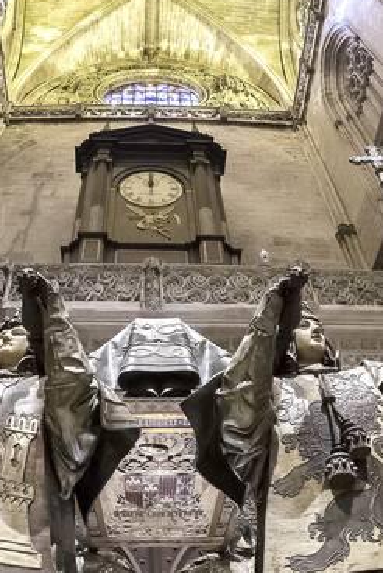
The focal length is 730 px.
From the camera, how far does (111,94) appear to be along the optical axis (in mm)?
18298

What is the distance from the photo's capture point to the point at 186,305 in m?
9.80

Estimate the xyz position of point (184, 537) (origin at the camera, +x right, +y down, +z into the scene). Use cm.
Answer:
(-5, 158, 448)

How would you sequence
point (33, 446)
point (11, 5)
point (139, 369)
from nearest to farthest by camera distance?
point (33, 446)
point (139, 369)
point (11, 5)

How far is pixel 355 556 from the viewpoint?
7.59ft

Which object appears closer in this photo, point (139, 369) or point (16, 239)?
point (139, 369)

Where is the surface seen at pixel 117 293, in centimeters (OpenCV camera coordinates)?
(-104, 11, 1003)

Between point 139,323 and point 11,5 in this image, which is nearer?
point 139,323

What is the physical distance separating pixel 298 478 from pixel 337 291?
8.15m

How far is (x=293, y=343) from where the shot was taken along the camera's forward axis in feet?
10.3

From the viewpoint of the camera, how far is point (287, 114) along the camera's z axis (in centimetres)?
1725

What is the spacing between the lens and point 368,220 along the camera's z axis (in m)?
13.4

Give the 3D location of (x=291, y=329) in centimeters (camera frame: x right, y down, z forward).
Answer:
(40, 18, 293)

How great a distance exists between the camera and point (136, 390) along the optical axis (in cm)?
355

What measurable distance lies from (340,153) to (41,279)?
12858mm

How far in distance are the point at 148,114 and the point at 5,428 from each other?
14592 millimetres

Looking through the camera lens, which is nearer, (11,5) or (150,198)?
(150,198)

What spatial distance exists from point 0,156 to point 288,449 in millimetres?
14139

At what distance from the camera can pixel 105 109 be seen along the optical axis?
55.5 feet

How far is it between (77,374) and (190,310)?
23.3 feet

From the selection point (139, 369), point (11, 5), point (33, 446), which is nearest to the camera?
point (33, 446)

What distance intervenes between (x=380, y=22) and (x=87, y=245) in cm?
613

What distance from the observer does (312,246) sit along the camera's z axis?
14.0 m
